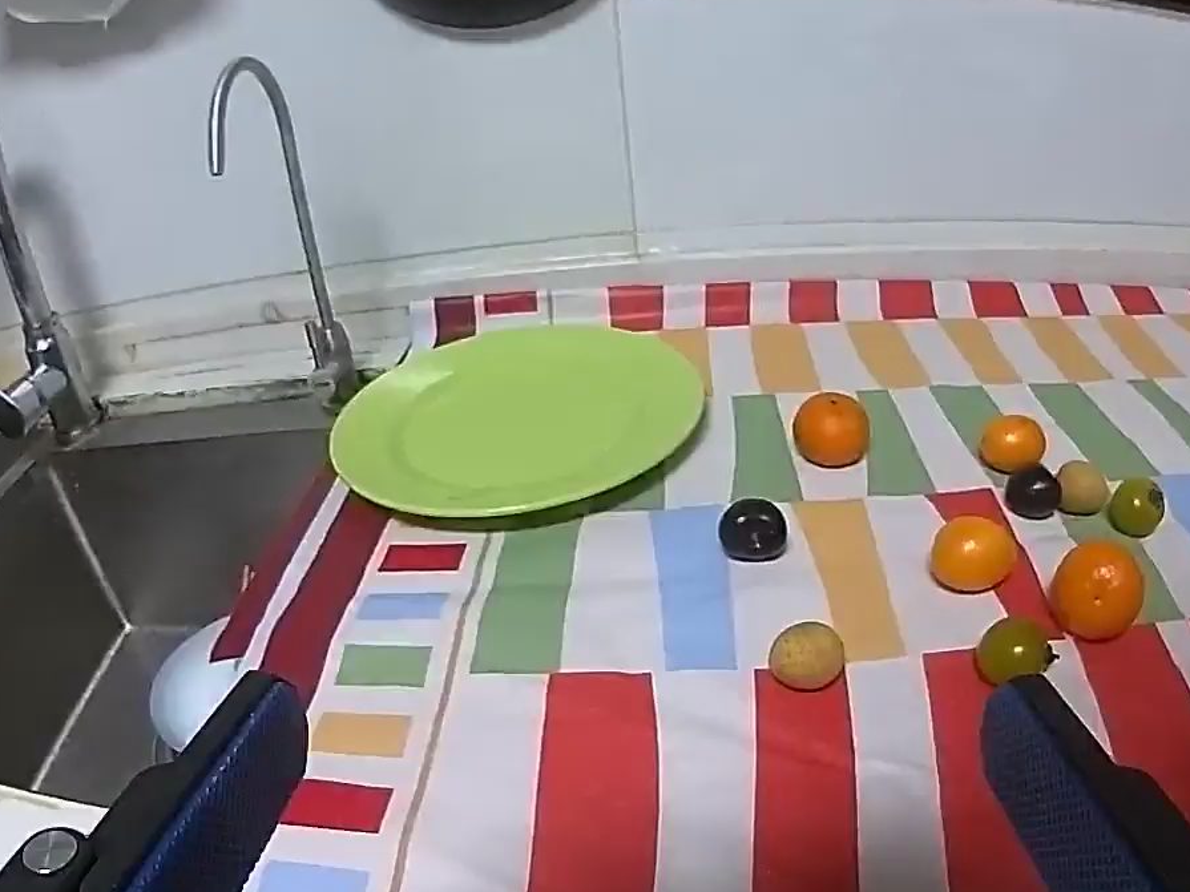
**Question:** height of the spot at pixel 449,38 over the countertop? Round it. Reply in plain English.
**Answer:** Its height is 22 cm.

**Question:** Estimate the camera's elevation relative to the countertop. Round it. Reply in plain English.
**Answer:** The camera is at 24 cm.

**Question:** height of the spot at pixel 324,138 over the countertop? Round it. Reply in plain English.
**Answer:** It's 17 cm up.

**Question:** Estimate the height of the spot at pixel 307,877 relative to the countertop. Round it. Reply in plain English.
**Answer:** It's 0 cm up.

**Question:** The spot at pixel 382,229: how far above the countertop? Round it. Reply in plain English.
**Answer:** It's 8 cm up.

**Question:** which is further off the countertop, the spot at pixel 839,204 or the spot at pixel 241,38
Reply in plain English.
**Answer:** The spot at pixel 241,38 is higher.

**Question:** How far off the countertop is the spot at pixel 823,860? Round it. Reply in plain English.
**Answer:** It's 0 cm up.

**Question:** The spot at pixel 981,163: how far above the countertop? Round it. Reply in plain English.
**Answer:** Its height is 11 cm.

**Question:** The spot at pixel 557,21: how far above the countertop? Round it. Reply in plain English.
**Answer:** Its height is 23 cm.

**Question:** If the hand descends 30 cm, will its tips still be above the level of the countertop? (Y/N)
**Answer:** N

